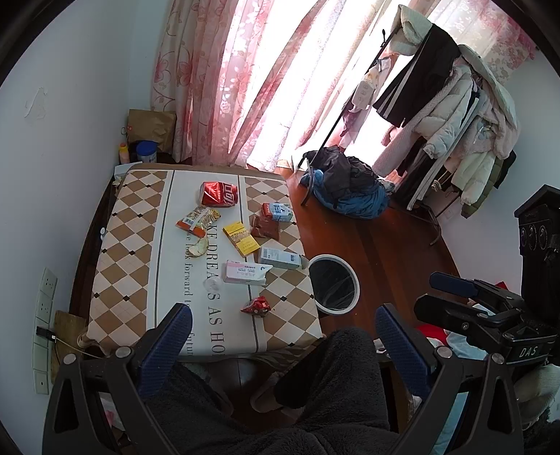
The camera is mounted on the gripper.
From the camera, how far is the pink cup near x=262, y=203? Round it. no pink cup in view
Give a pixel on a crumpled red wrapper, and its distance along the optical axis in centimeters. x=255, y=306, 47 cm
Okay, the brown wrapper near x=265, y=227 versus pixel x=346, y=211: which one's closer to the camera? the brown wrapper near x=265, y=227
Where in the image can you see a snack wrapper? x=198, y=221
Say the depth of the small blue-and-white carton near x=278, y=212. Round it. about 67 cm
